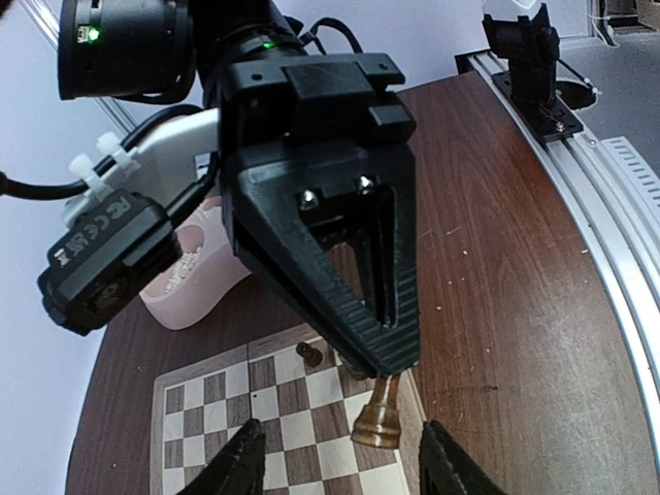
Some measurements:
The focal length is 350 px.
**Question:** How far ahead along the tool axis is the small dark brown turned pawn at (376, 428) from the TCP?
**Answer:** 11 millimetres.

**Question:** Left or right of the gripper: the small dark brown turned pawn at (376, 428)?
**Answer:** Right.

